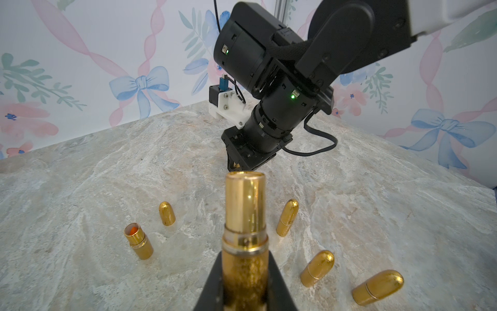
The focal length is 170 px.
| gripper approach offset of the cap seen at (320, 266) | 6 cm |
| Image vertical correction to aim the fingers at the gold bullet-shaped lipstick seen at (385, 283) | Down |
| estimated depth of the gold lipstick tube seen at (246, 245) | 6 cm |
| left/right shift for the gold bullet-shaped lipstick seen at (385, 283) | Right 15 cm |
| the cap seen at (320, 266) side-to-side offset from the gripper axis | Right 8 cm |
